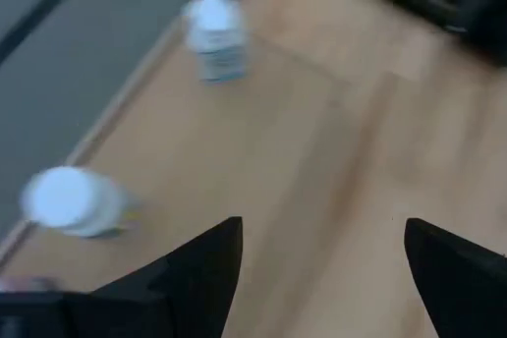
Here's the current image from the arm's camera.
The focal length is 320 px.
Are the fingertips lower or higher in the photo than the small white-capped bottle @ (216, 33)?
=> Lower
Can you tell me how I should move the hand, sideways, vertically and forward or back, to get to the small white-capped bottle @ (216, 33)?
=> 0.088 meters left / 0.082 meters up / 0.221 meters forward
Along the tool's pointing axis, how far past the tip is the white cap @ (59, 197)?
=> About 0.098 meters
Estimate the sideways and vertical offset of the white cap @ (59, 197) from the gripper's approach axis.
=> 0.173 meters left / 0.028 meters down
